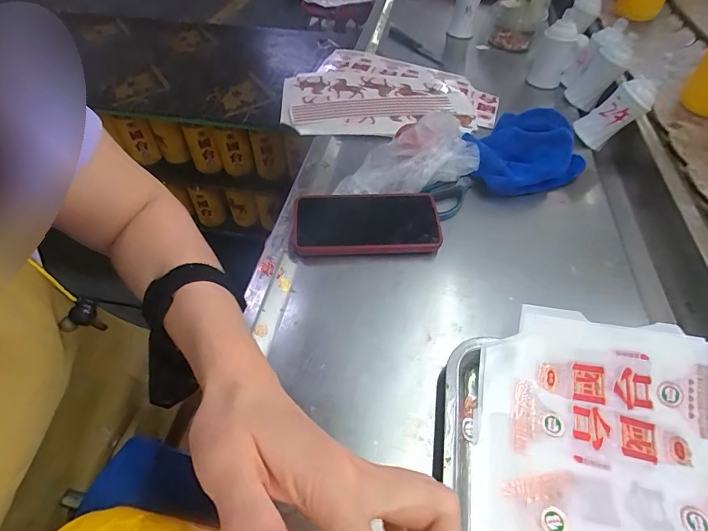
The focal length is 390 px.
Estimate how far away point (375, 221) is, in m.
0.452
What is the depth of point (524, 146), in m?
0.516
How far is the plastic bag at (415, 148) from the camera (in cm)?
48.6
